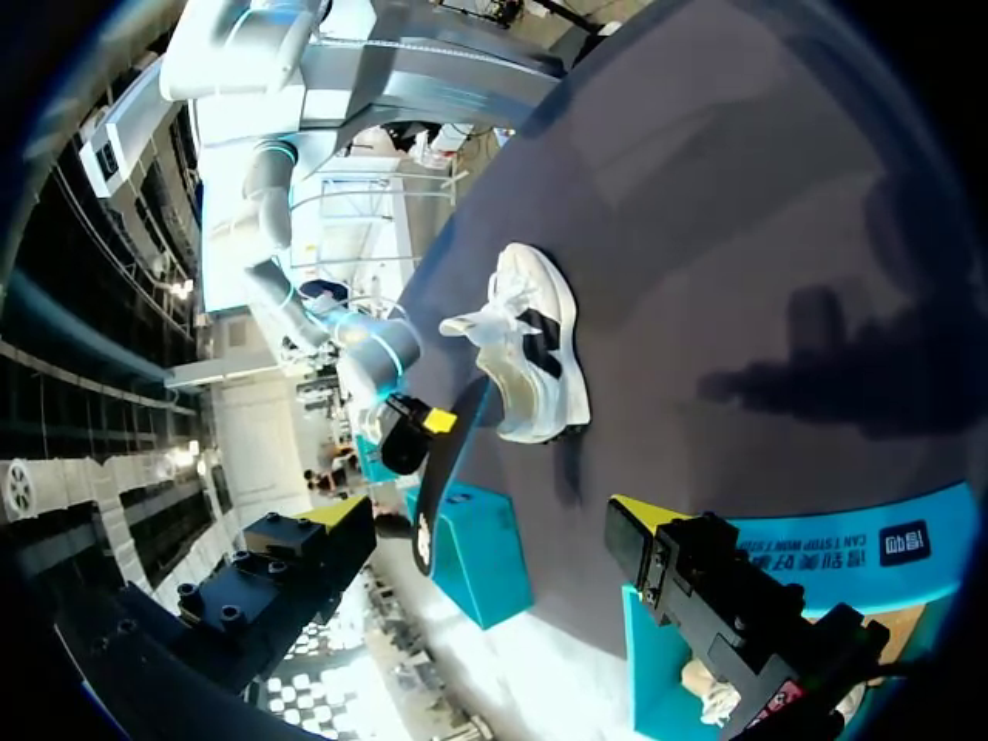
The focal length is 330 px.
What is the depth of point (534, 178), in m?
0.45
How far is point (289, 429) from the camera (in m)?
5.62
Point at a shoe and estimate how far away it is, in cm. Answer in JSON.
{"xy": [527, 320], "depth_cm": 42.4}
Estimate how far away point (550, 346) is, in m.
0.42
